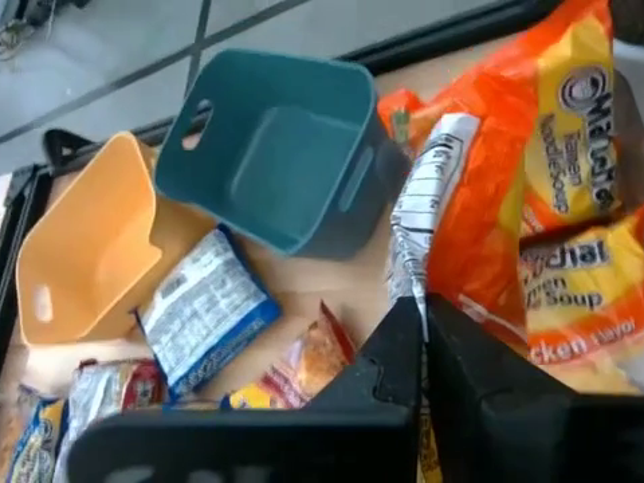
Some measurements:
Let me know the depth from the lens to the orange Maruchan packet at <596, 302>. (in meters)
About 0.219 meters.
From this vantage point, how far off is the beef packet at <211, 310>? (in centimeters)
About 36.8 centimeters.
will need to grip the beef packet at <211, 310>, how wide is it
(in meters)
About 0.115 meters.
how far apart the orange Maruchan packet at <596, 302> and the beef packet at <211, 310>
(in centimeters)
About 29.3 centimeters.
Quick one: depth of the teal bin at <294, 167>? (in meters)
About 0.411 meters.
